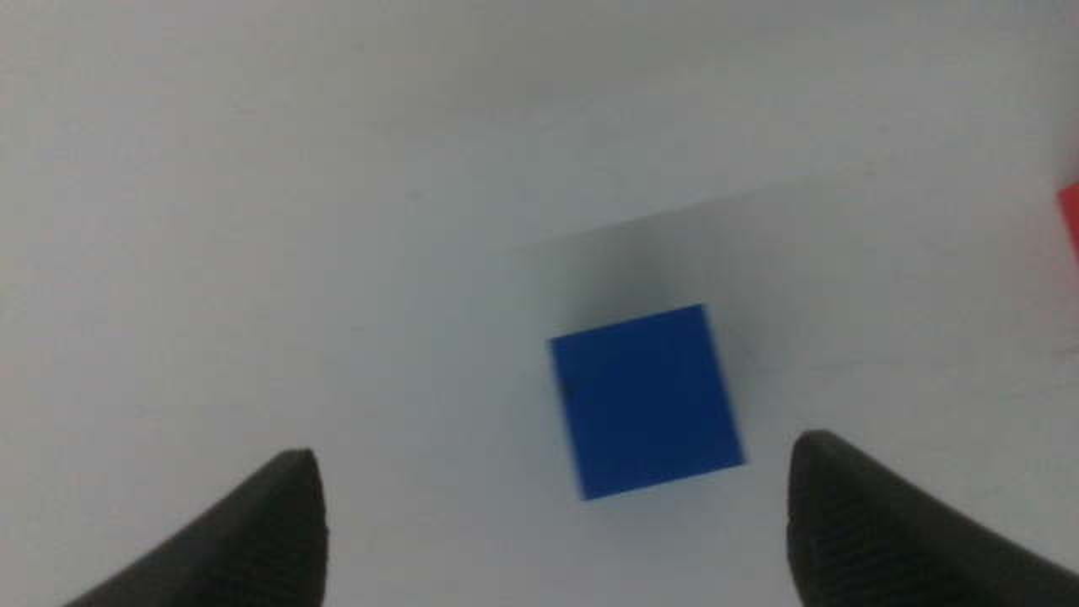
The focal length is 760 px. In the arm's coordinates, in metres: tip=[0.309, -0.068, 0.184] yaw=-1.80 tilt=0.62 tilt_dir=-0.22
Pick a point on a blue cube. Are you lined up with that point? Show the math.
Blue cube: at (653, 435)
Spot straight below the gripper: (561, 502)
Offset right in the image ≈ 0.028 m
Offset up in the image ≈ 0.018 m
Image right, in the arm's axes = (cos(yaw), sin(yaw)) = (cos(-1.80), sin(-1.80)) = (-0.227, -0.974)
Image up, in the arm's axes = (-sin(yaw), cos(yaw)) = (0.974, -0.227)
Move = offset right * image right + offset up * image up = 0.028 * (-0.227, -0.974) + 0.018 * (0.974, -0.227) = (0.011, -0.031) m
Target = tip + move = (0.309, -0.068) + (0.011, -0.031) = (0.320, -0.099) m
Distance to move = sqrt(0.011^2 + (-0.031)^2) = 0.033 m
Lined up (within 0.02 m)? 0.033 >= 0.02, so no
